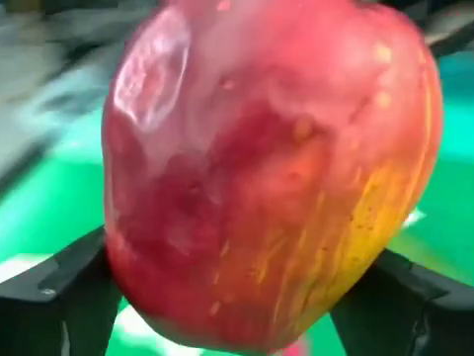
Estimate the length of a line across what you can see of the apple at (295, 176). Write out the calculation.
Real size ≈ 7.2 cm
Endpoints: (105, 176), (430, 176)
Size in the image = 430 - 105 = 325 px
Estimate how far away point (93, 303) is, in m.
0.08
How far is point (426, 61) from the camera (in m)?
0.06
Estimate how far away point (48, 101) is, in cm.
241.4
